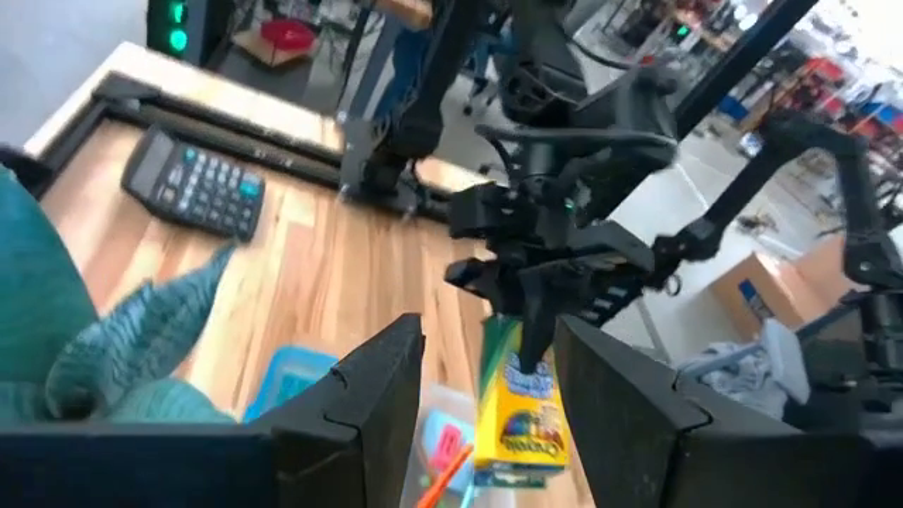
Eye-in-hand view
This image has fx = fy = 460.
For a straight-on approach to the yellow-green cardboard crayon box at pixel [521, 414], shift the end effector 40 millimetres to the right and 177 millimetres down.
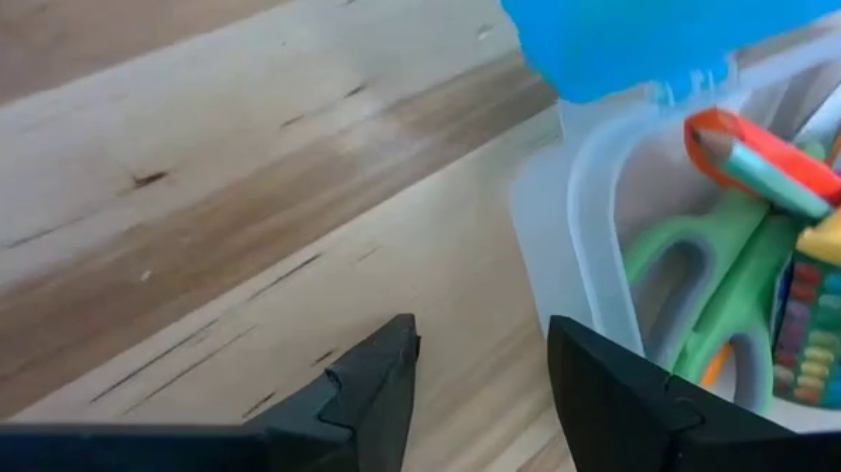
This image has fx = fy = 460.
For a straight-on approach to the orange-red pen at pixel [758, 149], shift the end effector 73 millimetres to the right and 41 millimetres up.
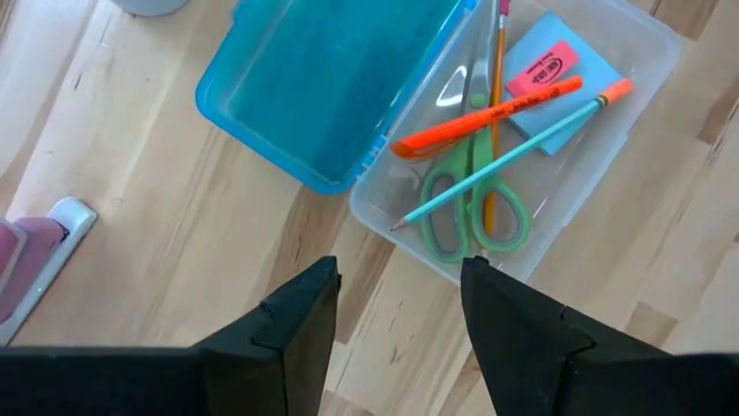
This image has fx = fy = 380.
For a straight-on approach to the pink eraser at pixel [540, 71], shift the end effector 109 millimetres to the right and 59 millimetres up.
